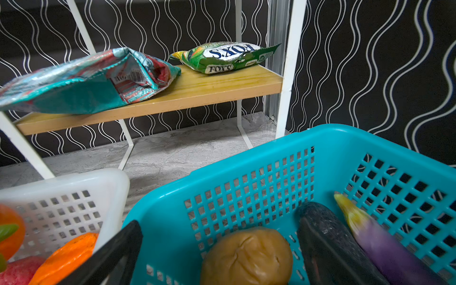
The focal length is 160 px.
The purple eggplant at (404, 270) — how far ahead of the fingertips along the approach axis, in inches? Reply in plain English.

Along the tool axis, the purple eggplant at (404, 270) sits beyond the tool tip by 0.4 inches.

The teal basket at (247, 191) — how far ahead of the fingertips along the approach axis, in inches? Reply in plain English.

Along the tool axis, the teal basket at (247, 191) sits beyond the tool tip by 2.9 inches.

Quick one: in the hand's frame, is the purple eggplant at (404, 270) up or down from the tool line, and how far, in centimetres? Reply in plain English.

The gripper's vertical error to the purple eggplant at (404, 270), expressed in its own frame, is 6.6 centimetres down.

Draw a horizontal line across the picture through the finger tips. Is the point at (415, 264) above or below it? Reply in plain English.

The point at (415, 264) appears below the finger tips in the picture.

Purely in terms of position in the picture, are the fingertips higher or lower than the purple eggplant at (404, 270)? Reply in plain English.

The fingertips are higher in the picture.

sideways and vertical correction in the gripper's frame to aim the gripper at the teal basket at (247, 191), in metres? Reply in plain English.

In the gripper frame, pointing the fingers straight at the teal basket at (247, 191) calls for a shift of 0.033 metres to the right and 0.044 metres down.

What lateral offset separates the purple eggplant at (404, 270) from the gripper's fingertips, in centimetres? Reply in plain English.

The off-center distance of the purple eggplant at (404, 270) from the gripper centerline is 15.7 centimetres to the right.

